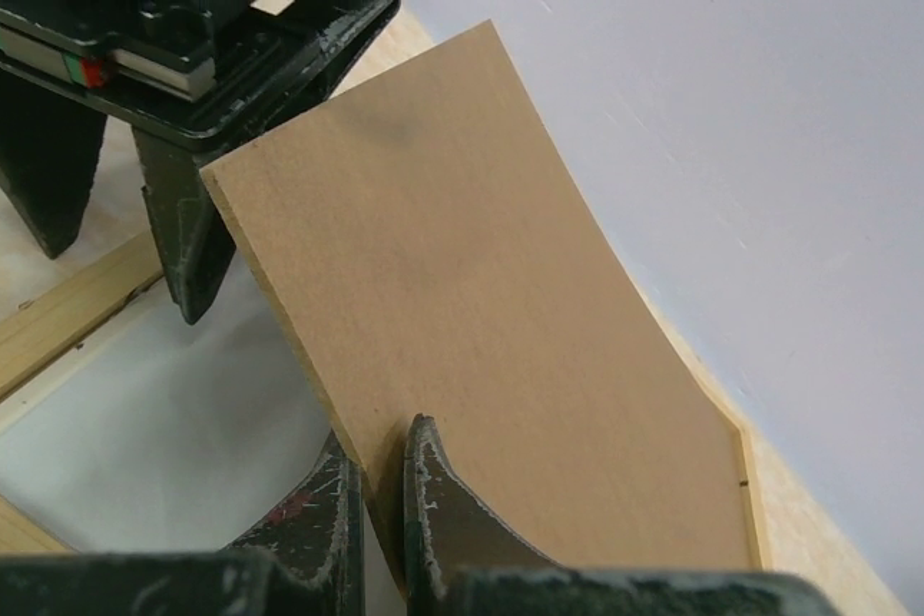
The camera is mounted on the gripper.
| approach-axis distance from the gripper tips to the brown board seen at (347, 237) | 39 millimeters. |
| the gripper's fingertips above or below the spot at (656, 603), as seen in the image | Above. |
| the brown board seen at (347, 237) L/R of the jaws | Left. |
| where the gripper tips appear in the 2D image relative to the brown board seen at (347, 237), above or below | Below. |
